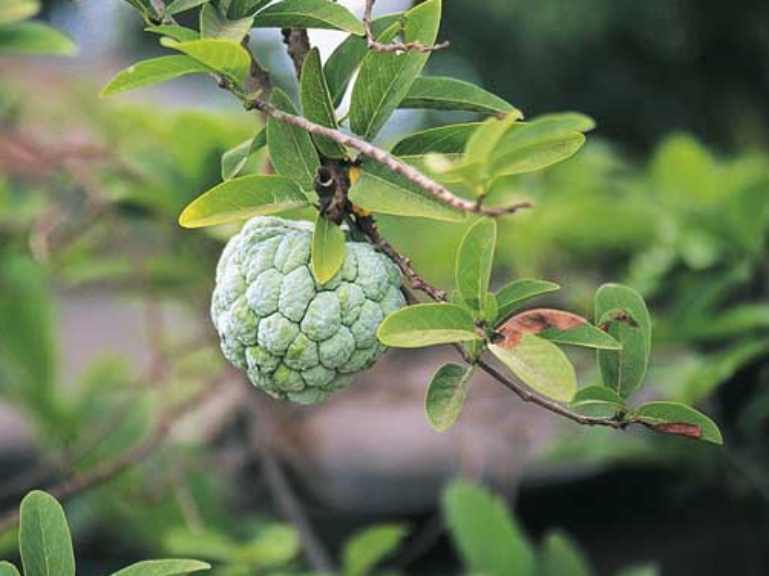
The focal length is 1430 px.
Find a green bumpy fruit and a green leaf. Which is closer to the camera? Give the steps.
Green bumpy fruit: pixel (301, 310), depth ≈ 57.1 cm
Green leaf: pixel (3, 42), depth ≈ 79.6 cm
Depths: 57.1 < 79.6
Closer: green bumpy fruit
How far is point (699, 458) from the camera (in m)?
0.970
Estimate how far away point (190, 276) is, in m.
1.051
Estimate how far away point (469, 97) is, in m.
0.573
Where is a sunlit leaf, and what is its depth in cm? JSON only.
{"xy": [392, 72], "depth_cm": 57.2}
